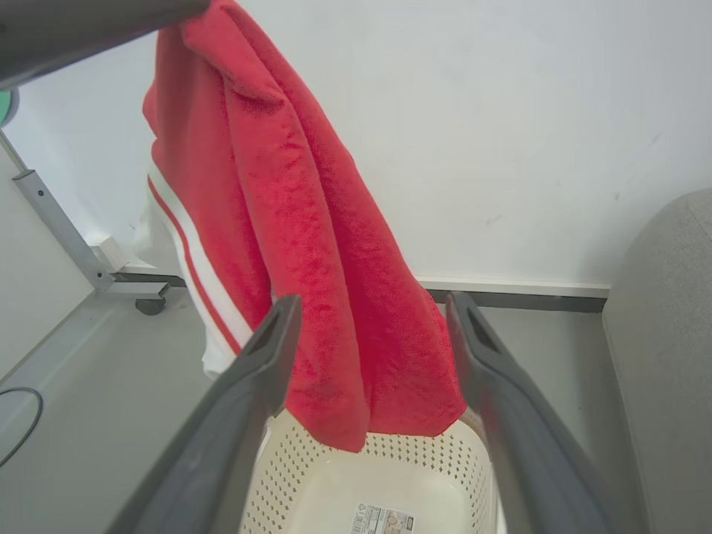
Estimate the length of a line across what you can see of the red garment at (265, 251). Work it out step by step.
Real size ≈ 10.3 cm
Edges: (193, 292), (368, 193)
Apparent size = √((368 - 193)² + (292 - 193)²) = 201 px
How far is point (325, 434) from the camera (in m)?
0.185
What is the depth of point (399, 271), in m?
0.180
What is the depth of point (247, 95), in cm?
15.6
